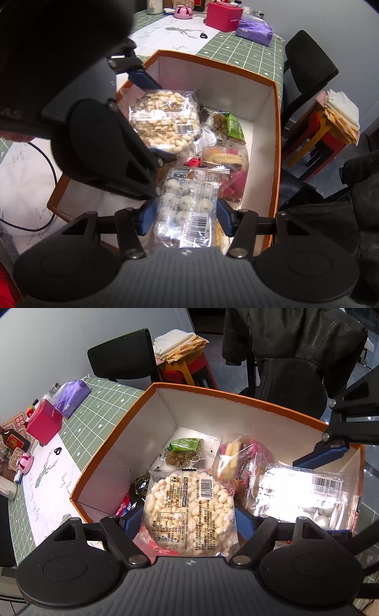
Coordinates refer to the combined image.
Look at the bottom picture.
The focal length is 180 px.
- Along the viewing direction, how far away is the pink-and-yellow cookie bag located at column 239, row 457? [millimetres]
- 200 millimetres.
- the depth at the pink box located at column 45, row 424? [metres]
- 0.490 metres.
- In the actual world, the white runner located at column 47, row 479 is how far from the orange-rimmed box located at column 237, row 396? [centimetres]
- 58.2 centimetres.
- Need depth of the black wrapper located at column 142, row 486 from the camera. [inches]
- 10.3 inches.
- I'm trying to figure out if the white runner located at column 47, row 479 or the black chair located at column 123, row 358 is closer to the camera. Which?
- The white runner.
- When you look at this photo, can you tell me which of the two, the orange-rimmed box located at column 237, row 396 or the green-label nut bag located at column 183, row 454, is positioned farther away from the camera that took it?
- The green-label nut bag.
